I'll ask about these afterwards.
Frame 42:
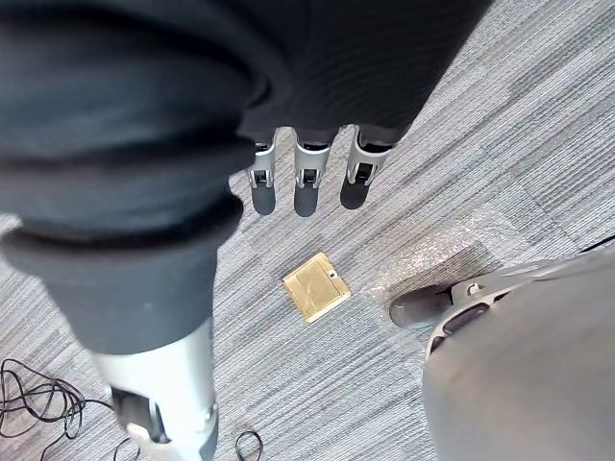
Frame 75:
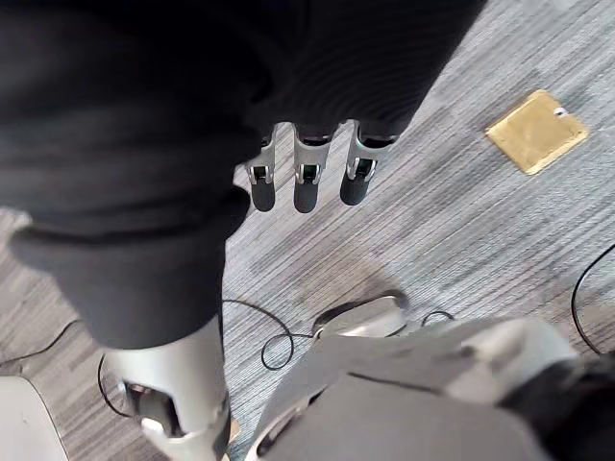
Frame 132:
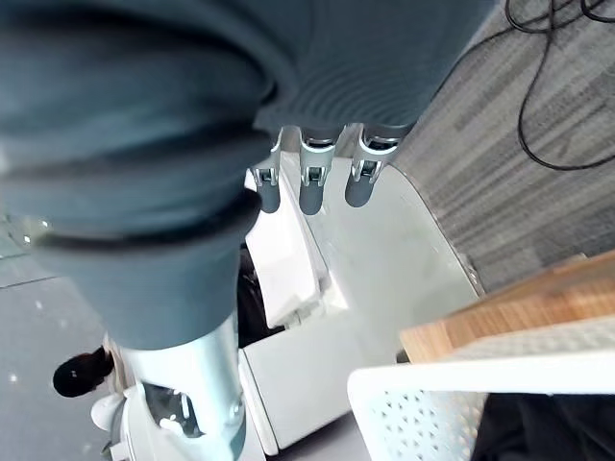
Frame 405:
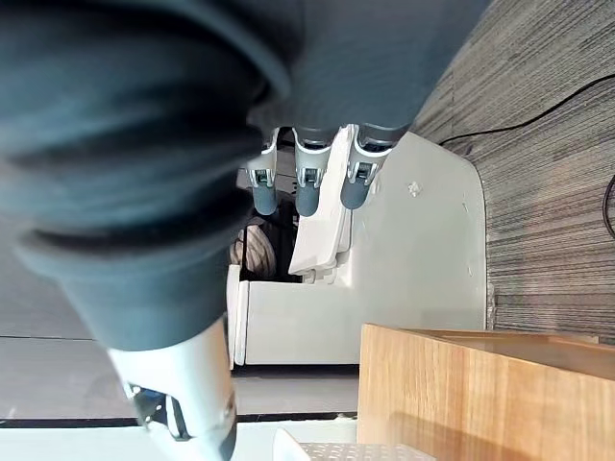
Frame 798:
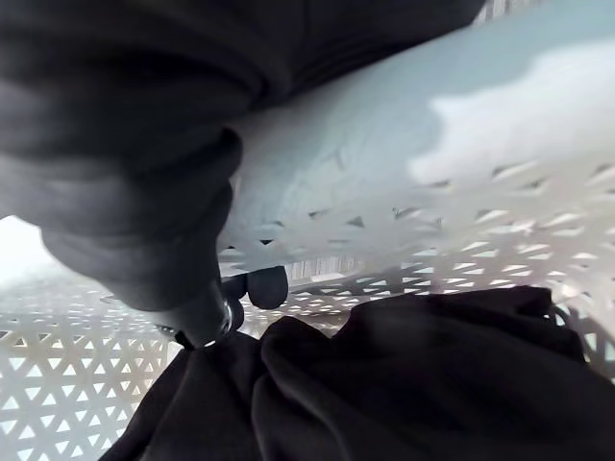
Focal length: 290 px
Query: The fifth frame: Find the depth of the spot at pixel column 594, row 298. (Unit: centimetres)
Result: 14.8
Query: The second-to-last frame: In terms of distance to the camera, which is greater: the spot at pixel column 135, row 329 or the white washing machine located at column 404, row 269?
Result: white washing machine located at column 404, row 269
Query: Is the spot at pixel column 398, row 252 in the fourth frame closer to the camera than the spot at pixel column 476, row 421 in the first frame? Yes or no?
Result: no
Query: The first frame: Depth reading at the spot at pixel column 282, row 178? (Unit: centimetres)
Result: 65.7
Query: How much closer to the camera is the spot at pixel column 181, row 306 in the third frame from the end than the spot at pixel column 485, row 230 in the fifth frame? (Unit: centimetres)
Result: 2.3
